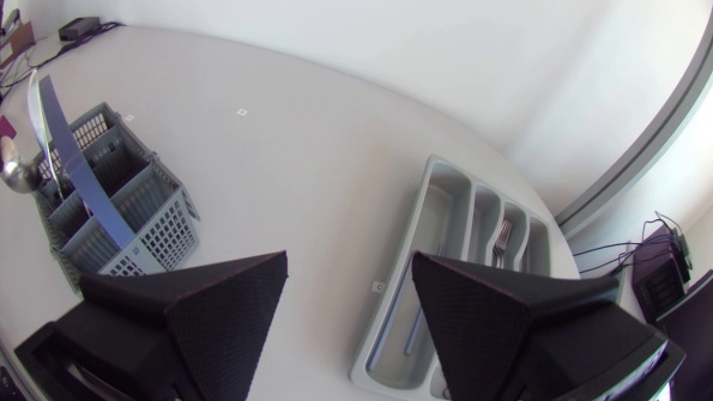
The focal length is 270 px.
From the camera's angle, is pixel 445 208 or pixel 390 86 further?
pixel 390 86

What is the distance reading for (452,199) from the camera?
459 millimetres

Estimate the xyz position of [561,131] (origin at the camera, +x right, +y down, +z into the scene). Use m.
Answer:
(0.585, -0.189, 0.596)

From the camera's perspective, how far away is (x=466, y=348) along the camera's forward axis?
0.220 ft

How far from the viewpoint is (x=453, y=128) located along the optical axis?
0.624 metres

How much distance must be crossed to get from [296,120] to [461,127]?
414mm

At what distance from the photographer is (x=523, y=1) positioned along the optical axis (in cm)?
38.8

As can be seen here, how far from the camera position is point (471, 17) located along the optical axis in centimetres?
46.1

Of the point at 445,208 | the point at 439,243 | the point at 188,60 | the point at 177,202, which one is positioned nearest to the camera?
the point at 177,202

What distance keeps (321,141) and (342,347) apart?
329 mm

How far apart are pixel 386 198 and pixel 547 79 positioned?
525mm

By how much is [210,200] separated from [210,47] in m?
0.492

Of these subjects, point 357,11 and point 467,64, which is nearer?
point 357,11

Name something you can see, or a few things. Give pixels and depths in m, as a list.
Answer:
- organizer (400,309): 0.330 m
- basket (147,225): 0.182 m

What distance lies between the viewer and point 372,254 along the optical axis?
365mm

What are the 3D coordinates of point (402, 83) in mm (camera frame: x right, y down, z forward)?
(116, -295, 635)

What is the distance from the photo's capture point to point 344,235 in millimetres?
371

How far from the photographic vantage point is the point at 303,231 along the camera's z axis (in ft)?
1.169
